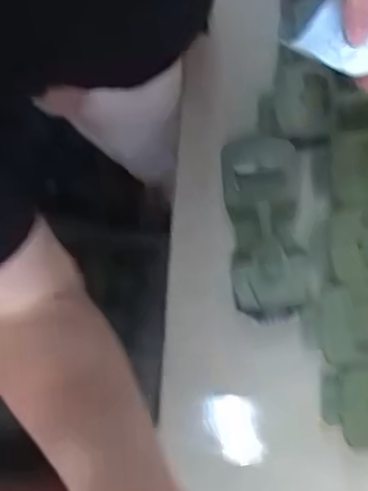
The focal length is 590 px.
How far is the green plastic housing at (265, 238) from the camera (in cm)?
61.9
